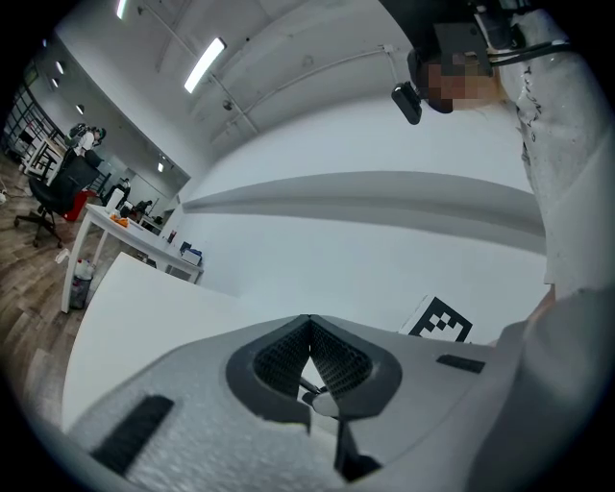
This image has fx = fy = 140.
How do point [304, 117] and point [395, 264] compare, which is closer to the camera? Tell me briefly.
=> Going with point [395, 264].
How do point [251, 295] and point [235, 142] compare, which is closer to the camera? Tell me briefly.
=> Going with point [251, 295].
does point [330, 215] sit further than 50 in away from the lens
=> no
